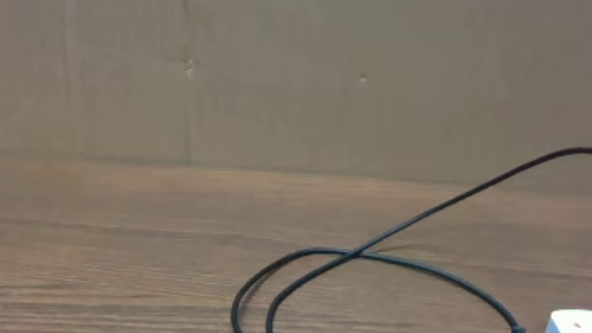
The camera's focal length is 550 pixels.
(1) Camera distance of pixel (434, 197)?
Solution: 59.1 cm
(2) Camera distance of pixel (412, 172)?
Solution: 62.3 cm
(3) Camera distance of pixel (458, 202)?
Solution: 58.1 cm
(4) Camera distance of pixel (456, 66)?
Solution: 57.9 cm
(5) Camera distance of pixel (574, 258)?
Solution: 49.4 cm
